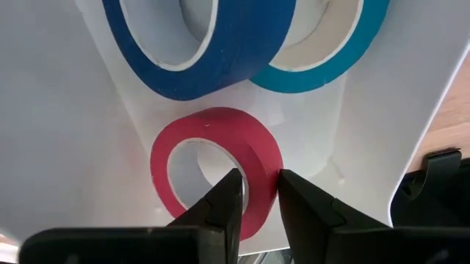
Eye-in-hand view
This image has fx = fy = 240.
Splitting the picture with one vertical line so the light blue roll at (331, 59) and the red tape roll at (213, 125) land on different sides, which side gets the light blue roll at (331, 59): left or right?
right

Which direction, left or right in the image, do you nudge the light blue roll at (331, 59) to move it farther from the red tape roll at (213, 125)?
right

